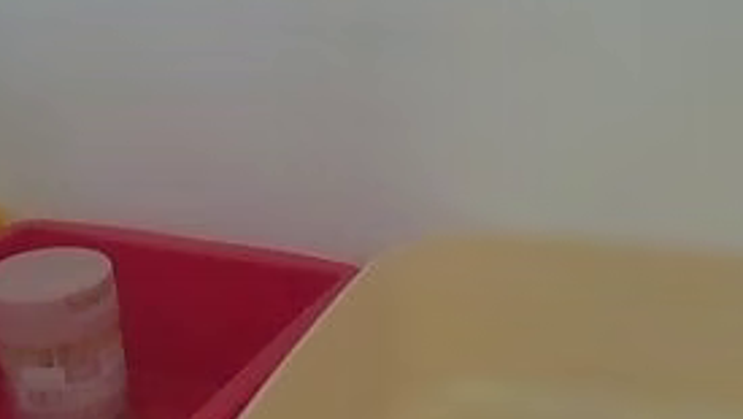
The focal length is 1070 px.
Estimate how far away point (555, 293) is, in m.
0.463
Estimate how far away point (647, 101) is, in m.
0.424
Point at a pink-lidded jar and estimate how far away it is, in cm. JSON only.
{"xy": [52, 306], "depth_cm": 39.5}
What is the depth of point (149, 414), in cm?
46.7
